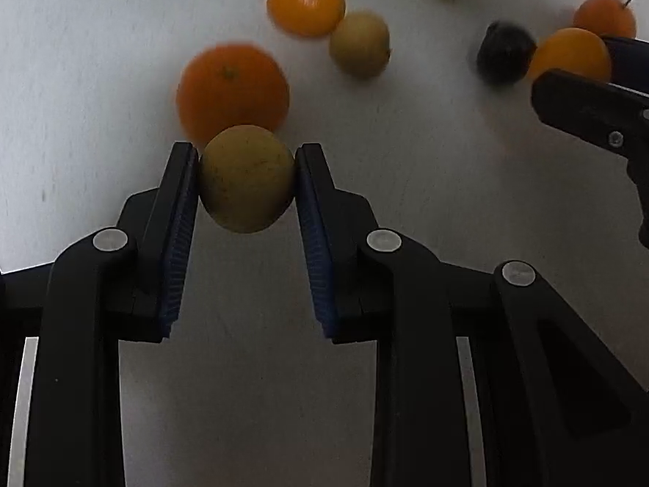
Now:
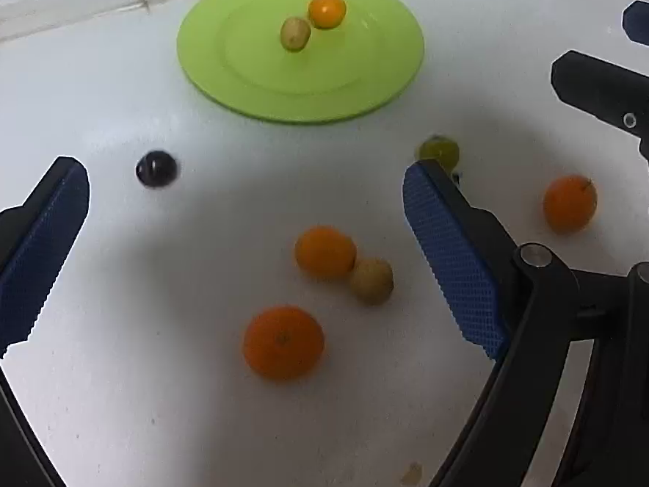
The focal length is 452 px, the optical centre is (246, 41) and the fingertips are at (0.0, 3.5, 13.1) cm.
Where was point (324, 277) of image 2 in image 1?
[300, 31]
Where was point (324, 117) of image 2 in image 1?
out of view
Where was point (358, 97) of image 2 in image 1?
out of view
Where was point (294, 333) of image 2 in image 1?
[246, 74]
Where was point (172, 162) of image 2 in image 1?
out of view
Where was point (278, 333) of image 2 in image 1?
[225, 68]
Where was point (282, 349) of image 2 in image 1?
[227, 89]
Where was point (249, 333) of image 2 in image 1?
[192, 68]
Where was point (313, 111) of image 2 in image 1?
out of view
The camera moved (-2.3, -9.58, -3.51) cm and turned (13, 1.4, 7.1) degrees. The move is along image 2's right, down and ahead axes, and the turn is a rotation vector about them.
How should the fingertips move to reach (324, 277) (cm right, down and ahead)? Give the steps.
Same point in image 1: (300, 31)
Lens distortion: too large to triangulate
Depth by eye ≈ 22.7 cm
Right of the camera ≈ 4.4 cm
Down from the camera ≈ 13.3 cm
Offset = (right, down, depth) - fingertips = (4.4, 13.3, 22.7) - (0.0, 3.5, 13.1) = (4.4, 9.8, 9.6) cm
Between the fingers? no
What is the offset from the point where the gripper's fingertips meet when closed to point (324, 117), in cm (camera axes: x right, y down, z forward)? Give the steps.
Same point in image 1: out of view, so can't triangulate
Depth by eye ≈ 31.8 cm
Right of the camera ≈ 5.7 cm
Down from the camera ≈ 5.5 cm
Offset = (right, down, depth) - fingertips = (5.7, 5.5, 31.8) - (0.0, 3.5, 13.1) = (5.7, 2.0, 18.7) cm
Between the fingers? no
